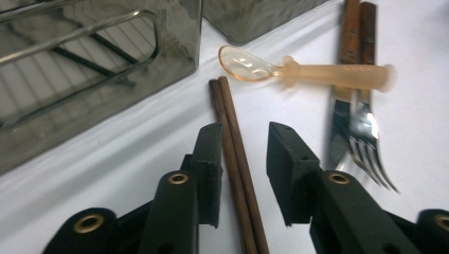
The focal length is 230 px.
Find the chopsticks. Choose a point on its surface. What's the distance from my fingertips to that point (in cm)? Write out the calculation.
Where the fingertips would meet: pixel (244, 142), depth: about 11.4 cm
Chopsticks: pixel (233, 153), depth: about 14.2 cm
Ahead = object depth - fingertip depth = 14.2 - 11.4 = 2.8 cm
Right of the fingertips: about -0.4 cm
Down from the fingertips: about 0.9 cm
Total distance = sqrt(ahead^2 + right^2 + down^2) = sqrt(2.8^2 + (-0.4)^2 + 0.9^2) = 3.0 cm
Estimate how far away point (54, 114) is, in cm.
11.2
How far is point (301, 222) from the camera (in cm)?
7.9
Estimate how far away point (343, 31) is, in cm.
20.6
